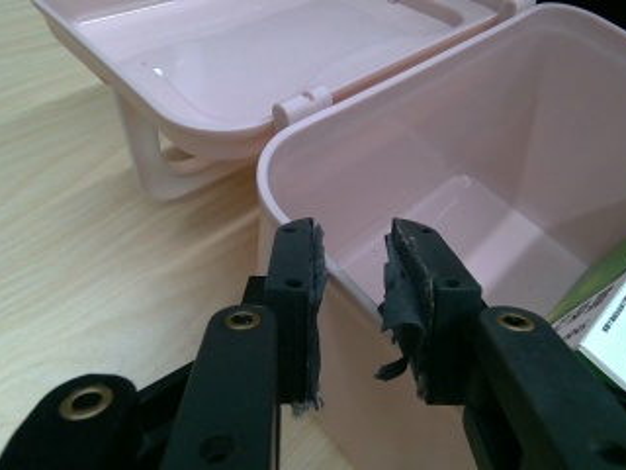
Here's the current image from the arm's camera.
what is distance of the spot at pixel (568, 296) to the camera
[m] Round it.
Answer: 0.25
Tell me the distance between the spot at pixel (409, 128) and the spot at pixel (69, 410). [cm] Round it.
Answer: 18
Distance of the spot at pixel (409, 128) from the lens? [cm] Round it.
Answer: 20
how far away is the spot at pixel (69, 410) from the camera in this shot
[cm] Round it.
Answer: 6
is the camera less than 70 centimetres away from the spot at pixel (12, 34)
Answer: yes
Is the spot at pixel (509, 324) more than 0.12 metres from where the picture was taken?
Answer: no
